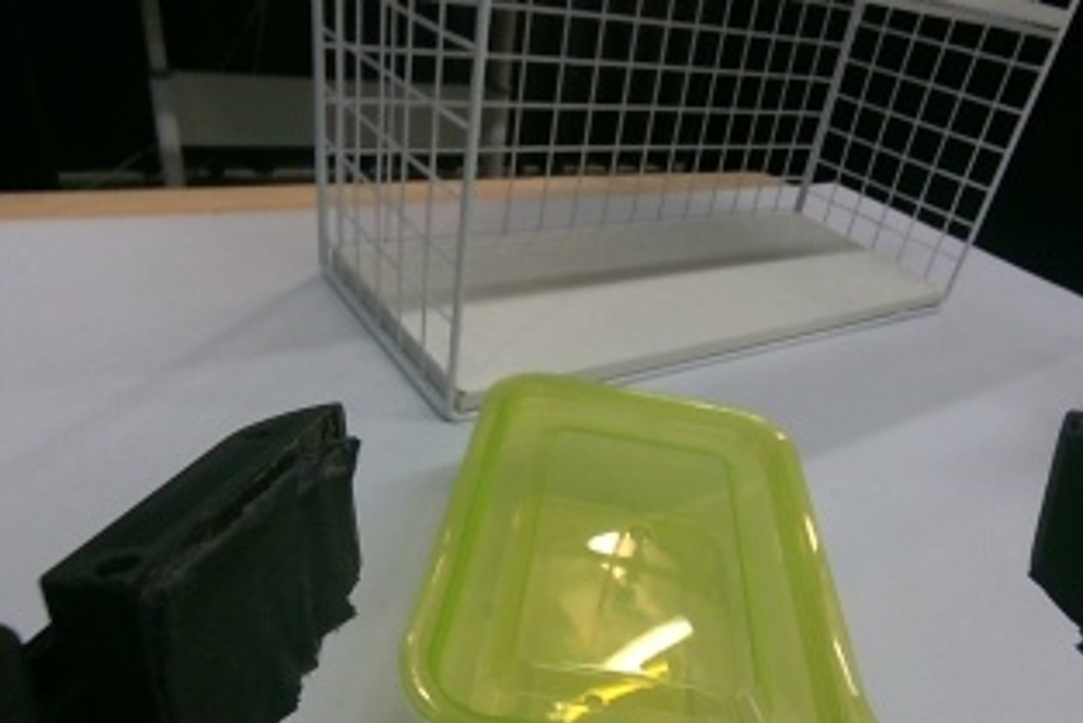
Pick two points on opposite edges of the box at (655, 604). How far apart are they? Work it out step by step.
True size ~ 11.1 cm
Opposite edges: (422, 586), (843, 620)
Size in pixels = sqrt((843 - 422)**2 + (620 - 586)**2) = 422 px
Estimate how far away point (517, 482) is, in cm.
25.1
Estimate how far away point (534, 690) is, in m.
0.223
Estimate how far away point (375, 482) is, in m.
0.290
